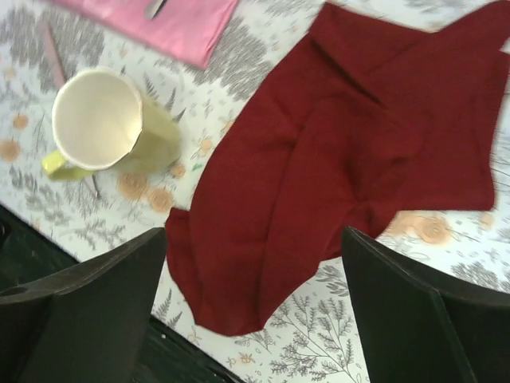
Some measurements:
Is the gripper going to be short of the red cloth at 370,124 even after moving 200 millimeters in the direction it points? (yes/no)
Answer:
no
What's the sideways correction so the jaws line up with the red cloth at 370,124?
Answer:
4 inches right
